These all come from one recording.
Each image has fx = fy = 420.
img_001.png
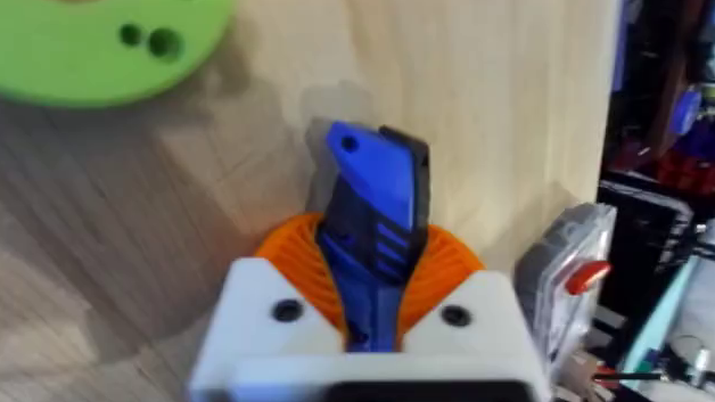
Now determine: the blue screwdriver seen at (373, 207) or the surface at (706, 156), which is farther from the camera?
surface at (706, 156)
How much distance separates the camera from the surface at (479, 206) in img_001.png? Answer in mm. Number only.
303
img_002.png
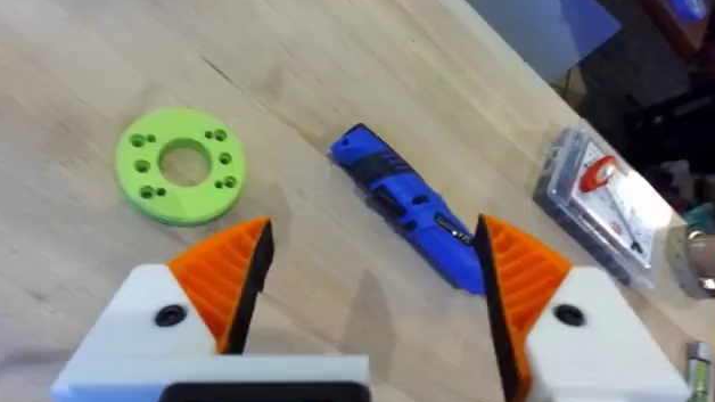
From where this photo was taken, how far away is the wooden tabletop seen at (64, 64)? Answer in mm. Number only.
306
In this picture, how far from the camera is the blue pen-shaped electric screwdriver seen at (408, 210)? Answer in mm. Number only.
369
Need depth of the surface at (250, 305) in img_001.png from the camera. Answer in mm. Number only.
130
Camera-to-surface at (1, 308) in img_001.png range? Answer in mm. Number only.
123
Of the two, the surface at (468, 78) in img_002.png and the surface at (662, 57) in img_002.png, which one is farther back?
surface at (662, 57) in img_002.png
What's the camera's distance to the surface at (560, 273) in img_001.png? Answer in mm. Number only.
380
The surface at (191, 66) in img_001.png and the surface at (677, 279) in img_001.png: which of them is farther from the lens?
surface at (677, 279) in img_001.png
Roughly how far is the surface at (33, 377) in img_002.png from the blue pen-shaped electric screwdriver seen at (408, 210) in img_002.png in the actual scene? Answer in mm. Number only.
285
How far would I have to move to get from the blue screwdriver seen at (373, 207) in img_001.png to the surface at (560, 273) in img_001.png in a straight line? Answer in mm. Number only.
284
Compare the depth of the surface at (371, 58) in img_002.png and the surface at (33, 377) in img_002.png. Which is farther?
surface at (371, 58) in img_002.png
